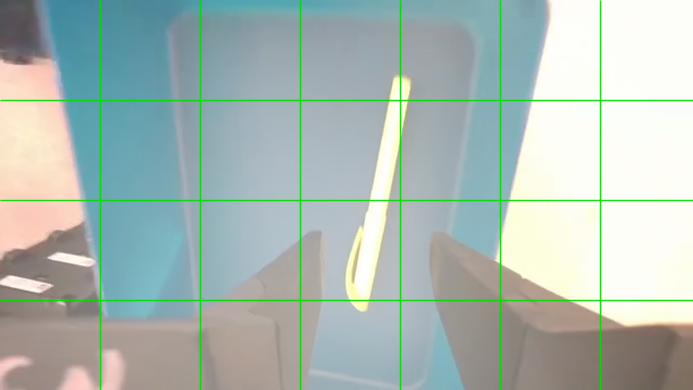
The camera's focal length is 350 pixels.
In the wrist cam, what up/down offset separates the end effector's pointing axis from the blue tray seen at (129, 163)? Up by 0.008 metres
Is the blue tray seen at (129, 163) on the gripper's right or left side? Left
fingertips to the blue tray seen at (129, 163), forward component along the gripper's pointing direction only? 0.078 metres
